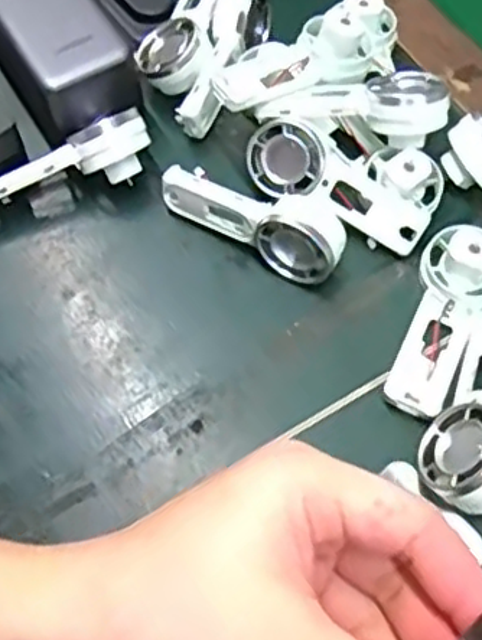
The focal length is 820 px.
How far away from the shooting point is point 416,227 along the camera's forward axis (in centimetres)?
39.4

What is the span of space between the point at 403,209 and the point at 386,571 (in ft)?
0.594

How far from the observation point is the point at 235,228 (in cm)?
39.8

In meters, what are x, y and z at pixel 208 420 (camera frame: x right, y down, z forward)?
(-0.014, 0.043, 0.370)

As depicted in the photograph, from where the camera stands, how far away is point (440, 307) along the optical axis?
15.04 inches

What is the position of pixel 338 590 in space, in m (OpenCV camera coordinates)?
(0.032, 0.088, 0.287)

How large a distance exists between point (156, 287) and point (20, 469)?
0.336 ft

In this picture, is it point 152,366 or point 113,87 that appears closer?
point 152,366

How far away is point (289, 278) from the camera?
0.393m

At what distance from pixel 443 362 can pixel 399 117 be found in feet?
0.375

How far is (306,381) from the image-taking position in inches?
14.81

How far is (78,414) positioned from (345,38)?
224 millimetres

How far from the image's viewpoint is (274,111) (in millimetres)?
399

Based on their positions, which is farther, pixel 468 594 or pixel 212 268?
pixel 212 268

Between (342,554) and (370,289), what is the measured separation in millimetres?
149

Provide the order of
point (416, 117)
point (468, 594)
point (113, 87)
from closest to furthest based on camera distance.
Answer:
point (468, 594)
point (416, 117)
point (113, 87)

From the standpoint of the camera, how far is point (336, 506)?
0.258 meters

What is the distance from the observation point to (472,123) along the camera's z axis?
39.7cm

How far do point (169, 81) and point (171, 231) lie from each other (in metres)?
0.083

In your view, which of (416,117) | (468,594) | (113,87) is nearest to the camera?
(468,594)

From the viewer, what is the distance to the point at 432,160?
1.286 ft

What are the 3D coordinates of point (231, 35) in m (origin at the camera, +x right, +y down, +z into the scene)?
(-0.005, -0.153, 0.427)

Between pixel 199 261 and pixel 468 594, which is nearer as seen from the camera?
pixel 468 594
